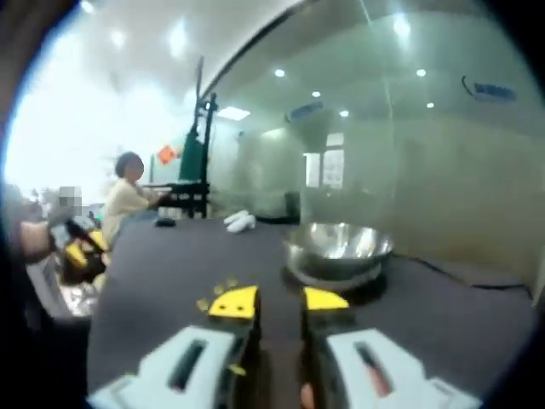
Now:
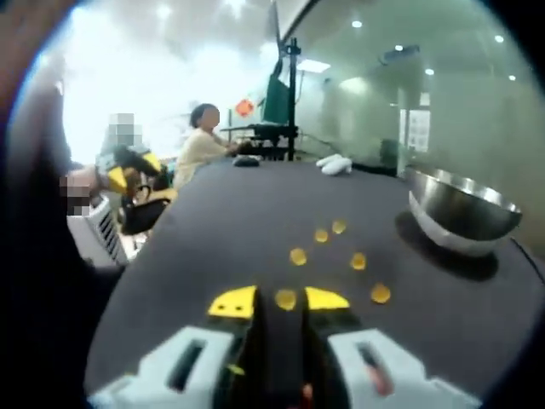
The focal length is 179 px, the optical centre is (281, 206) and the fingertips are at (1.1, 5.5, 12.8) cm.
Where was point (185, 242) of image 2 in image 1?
[125, 297]
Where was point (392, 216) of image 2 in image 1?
[278, 268]
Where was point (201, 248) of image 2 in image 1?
[136, 301]
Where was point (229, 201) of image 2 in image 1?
[151, 263]
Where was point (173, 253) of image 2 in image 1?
[119, 305]
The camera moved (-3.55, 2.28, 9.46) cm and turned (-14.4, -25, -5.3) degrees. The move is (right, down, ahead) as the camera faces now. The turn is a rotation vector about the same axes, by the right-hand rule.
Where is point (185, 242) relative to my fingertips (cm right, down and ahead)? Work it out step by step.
In image 1: (125, 297)
Lens distortion: too large to triangulate
Depth ≈ 18.3 cm
Right of the camera ≈ -11.1 cm
Down from the camera ≈ 4.1 cm
Offset = (right, down, depth) - fingertips = (-11.1, 4.1, 18.3) - (1.1, 5.5, 12.8) = (-12.2, -1.4, 5.5) cm
Would closing now pinch that exact spot? no
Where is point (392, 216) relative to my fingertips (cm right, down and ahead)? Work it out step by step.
In image 1: (278, 268)
Lens distortion: too large to triangulate
Depth ≈ 26.0 cm
Right of the camera ≈ 18.8 cm
Down from the camera ≈ 1.7 cm
Offset = (right, down, depth) - fingertips = (18.8, 1.7, 26.0) - (1.1, 5.5, 12.8) = (17.7, -3.8, 13.2) cm
Would closing now pinch that exact spot? no
